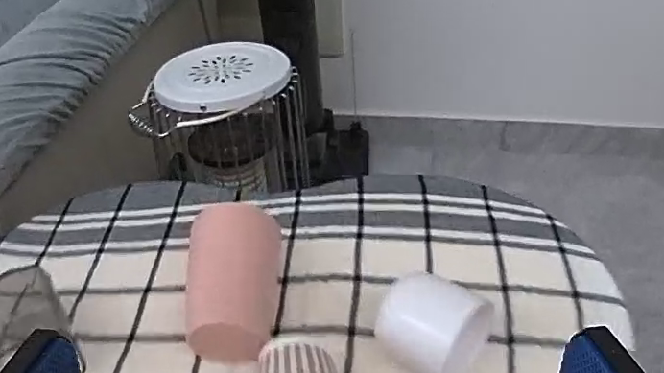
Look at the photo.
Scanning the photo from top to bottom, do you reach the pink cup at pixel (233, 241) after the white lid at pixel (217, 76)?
Yes.
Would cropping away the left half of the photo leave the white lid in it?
No.
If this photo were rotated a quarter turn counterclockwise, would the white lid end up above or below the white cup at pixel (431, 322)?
Below.
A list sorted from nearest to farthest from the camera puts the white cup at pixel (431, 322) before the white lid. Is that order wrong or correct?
Correct.
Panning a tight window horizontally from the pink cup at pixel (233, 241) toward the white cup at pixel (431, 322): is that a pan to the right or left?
Right.
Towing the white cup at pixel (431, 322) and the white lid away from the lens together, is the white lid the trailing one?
No.
